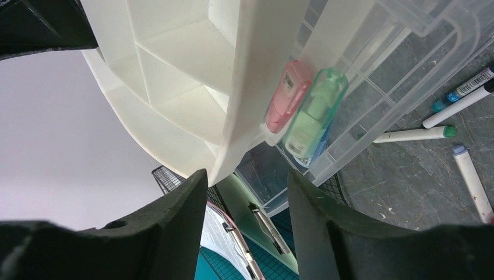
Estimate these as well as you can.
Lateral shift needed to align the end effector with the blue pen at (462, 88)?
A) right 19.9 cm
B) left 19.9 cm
A
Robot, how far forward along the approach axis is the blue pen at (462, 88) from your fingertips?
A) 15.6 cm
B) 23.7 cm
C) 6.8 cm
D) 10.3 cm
D
